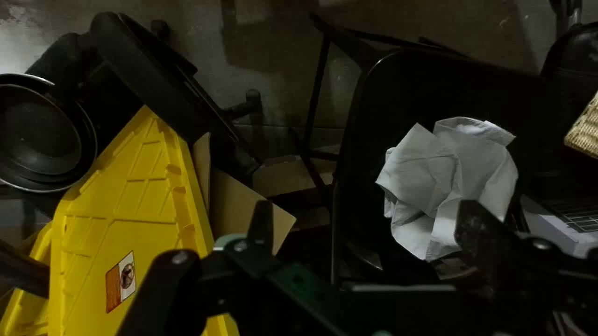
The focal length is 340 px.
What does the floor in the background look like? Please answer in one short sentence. The floor is a dull, greyish-brown surface that is dimly lit.
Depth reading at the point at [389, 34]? From the lens, the point at [389, 34] is about 134.8cm away.
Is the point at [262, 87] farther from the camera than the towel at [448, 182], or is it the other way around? When the point at [262, 87] and the towel at [448, 182] are compared by camera distance, the farther is the point at [262, 87].
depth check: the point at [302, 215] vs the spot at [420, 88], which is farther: From the camera's viewpoint, the farther of the point at [302, 215] and the spot at [420, 88] is the point at [302, 215].
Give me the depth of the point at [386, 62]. The point at [386, 62] sits 56.4cm from the camera.
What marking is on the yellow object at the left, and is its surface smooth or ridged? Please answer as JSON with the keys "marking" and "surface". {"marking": "a rectangular label or sticker", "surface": "ridged"}
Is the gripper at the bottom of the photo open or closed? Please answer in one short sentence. The gripper appears to be open.
